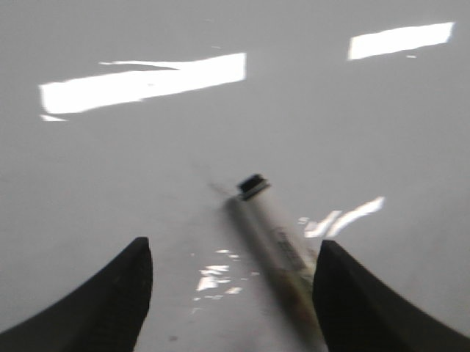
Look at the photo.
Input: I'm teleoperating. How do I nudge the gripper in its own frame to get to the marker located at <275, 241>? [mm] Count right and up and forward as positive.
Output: [22, -34, 65]
